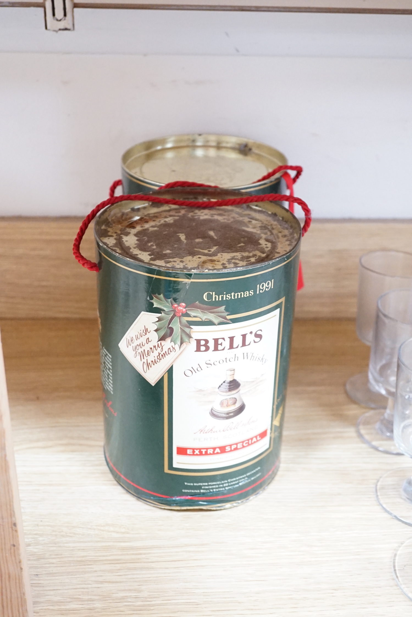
The second whisky tin @ (x=202, y=163) or the rusty metal lid @ (x=198, y=232): which one is nearer the camera? Tell me briefly. -> The rusty metal lid, it seems.
Tell me the distance from the viewpoint to the point at (x=43, y=32). Tell me briefly. -> 81.1 cm or so.
Say the depth of the red rope handle @ (x=182, y=203). Answer in a sentence. -> That's 68.3 cm.
Next: the point at (x=356, y=106) or the green whisky tin @ (x=196, y=345), which is closer to the camera? Answer in a sentence. -> It's the green whisky tin @ (x=196, y=345).
how far away is the point at (x=185, y=420) from the camera in this shot
Tell me briefly. -> Roughly 67.2 cm.
Give the depth of the point at (x=351, y=126) relative to the camera. Tell me briefly. -> Estimated at 87.1 cm.
